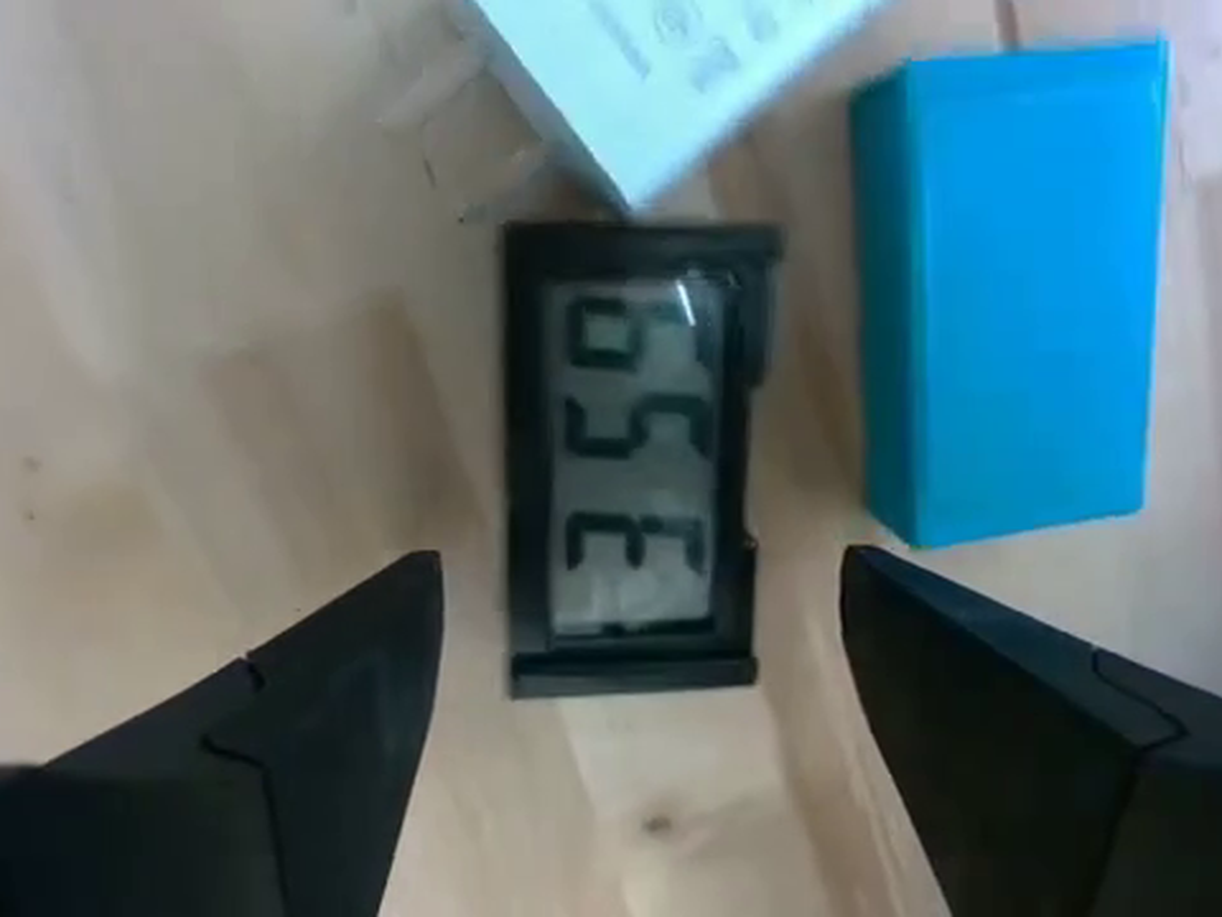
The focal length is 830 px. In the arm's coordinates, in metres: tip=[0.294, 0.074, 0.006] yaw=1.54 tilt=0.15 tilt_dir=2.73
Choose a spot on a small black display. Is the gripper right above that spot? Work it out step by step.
Small black display: at (632, 459)
Where the gripper would land: (655, 575)
Gap right in the image: about -0.004 m
Gap up in the image: about 0.017 m
Image right, in the arm's axes = (cos(yaw), sin(yaw)) = (cos(1.54), sin(1.54)) = (0.031, 1.000)
Image up, in the arm's axes = (-sin(yaw), cos(yaw)) = (-1.000, 0.031)
Move = gap right * image right + gap up * image up = -0.004 * (0.031, 1.000) + 0.017 * (-1.000, 0.031) = (-0.017, -0.003) m
Target = tip + move = (0.294, 0.074) + (-0.017, -0.003) = (0.277, 0.071) m
Length of the move = sqrt((-0.017)^2 + (-0.003)^2) = 0.017 m
Lined up (within 0.02 m)? 0.017 < 0.02, so yes
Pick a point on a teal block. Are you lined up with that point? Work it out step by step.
Teal block: at (1006, 289)
Where the gripper would land: (655, 575)
Gap right in the image: about 0.045 m
Gap up in the image: about 0.039 m
Image right, in the arm's axes = (cos(yaw), sin(yaw)) = (cos(1.54), sin(1.54)) = (0.031, 1.000)
Image up, in the arm's axes = (-sin(yaw), cos(yaw)) = (-1.000, 0.031)
Move = gap right * image right + gap up * image up = 0.045 * (0.031, 1.000) + 0.039 * (-1.000, 0.031) = (-0.038, 0.046) m
Target = tip + move = (0.294, 0.074) + (-0.038, 0.046) = (0.256, 0.120) m
Length of the move = sqrt((-0.038)^2 + 0.046^2) = 0.060 m
Lined up (within 0.02 m)? 0.060 >= 0.02, so no
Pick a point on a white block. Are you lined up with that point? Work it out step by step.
White block: at (653, 75)
Where the gripper would land: (655, 575)
Gap right in the image: about -0.003 m
Gap up in the image: about 0.062 m
Image right, in the arm's axes = (cos(yaw), sin(yaw)) = (cos(1.54), sin(1.54)) = (0.031, 1.000)
Image up, in the arm's axes = (-sin(yaw), cos(yaw)) = (-1.000, 0.031)
Move = gap right * image right + gap up * image up = -0.003 * (0.031, 1.000) + 0.062 * (-1.000, 0.031) = (-0.062, -0.001) m
Target = tip + move = (0.294, 0.074) + (-0.062, -0.001) = (0.232, 0.073) m
Length of the move = sqrt((-0.062)^2 + (-0.001)^2) = 0.062 m
Lined up (within 0.02 m)? 0.062 >= 0.02, so no
